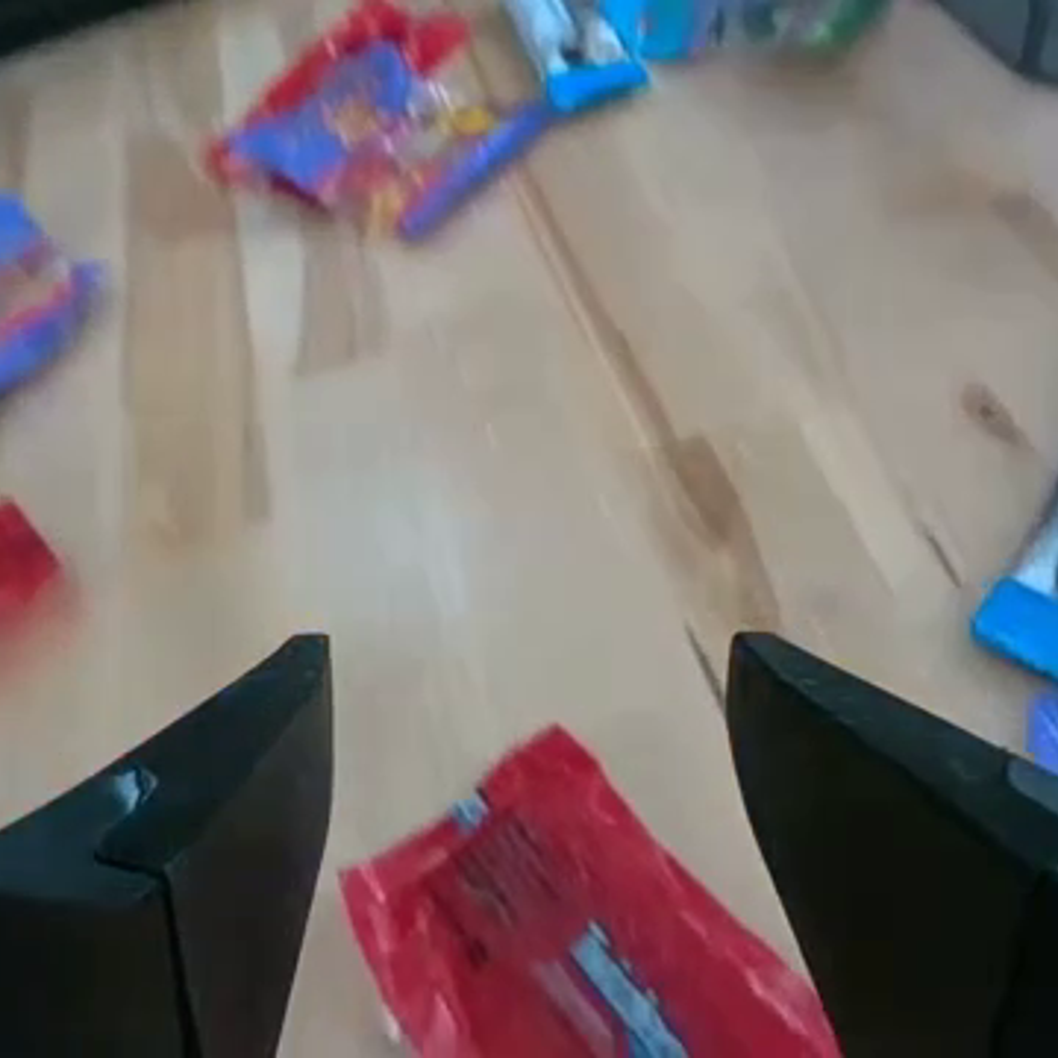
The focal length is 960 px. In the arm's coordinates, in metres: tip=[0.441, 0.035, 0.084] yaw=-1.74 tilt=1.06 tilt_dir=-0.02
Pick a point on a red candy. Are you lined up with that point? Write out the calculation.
Red candy: at (559, 912)
Where the gripper would land if lowered straight down: (643, 902)
Error right in the image ≈ -0.015 m
Error up in the image ≈ -0.001 m
Image right, in the arm's axes = (cos(yaw), sin(yaw)) = (cos(-1.74), sin(-1.74)) = (-0.168, -0.986)
Image up, in the arm's axes = (-sin(yaw), cos(yaw)) = (0.986, -0.168)
Move = error right × image right + error up × image up = -0.015 × (-0.168, -0.986) + (-0.001) × (0.986, -0.168) = (0.002, 0.015) m
New position = tip + move = (0.441, 0.035) + (0.002, 0.015) = (0.443, 0.050) m
Length of the move = √(0.002² + 0.015²) = 0.015 m
Lined up (within 0.02 m)? 0.015 < 0.02, so yes
